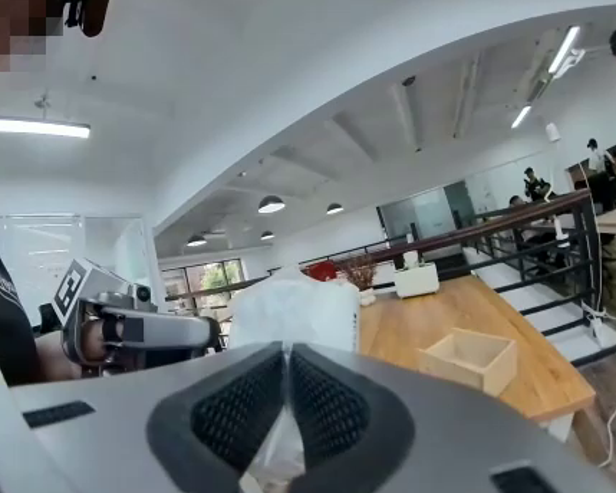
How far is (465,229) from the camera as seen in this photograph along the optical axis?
3.937 feet

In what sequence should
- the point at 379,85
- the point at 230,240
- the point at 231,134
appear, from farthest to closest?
the point at 230,240 → the point at 231,134 → the point at 379,85

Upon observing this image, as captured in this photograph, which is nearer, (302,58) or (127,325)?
(127,325)

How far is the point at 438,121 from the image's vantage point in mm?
4555

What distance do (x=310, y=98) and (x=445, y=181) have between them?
611.7 centimetres

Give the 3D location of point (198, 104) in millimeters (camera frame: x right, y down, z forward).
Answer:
(-1396, -1867, 2285)

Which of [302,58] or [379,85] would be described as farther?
[302,58]

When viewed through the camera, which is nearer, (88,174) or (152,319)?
(152,319)

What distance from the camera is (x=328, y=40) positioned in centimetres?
141.4

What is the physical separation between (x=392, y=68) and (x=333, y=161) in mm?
4620

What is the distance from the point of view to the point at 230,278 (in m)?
6.770

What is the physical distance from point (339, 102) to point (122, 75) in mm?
2634

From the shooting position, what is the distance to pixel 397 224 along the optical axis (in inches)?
287.73

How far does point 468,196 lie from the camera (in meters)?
6.125

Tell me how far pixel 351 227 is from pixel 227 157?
5.751 meters

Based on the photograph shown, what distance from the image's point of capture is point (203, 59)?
1.931 m

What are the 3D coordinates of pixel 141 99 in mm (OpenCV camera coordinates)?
(-2202, -1975, 2047)

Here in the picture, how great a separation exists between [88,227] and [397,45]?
403.0cm

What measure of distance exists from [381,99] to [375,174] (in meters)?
3.094

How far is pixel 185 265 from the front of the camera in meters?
5.520

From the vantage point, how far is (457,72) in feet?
9.541

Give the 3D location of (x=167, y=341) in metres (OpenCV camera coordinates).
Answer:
(-0.110, 0.078, 0.145)

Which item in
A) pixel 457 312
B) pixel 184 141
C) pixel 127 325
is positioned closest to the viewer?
pixel 127 325
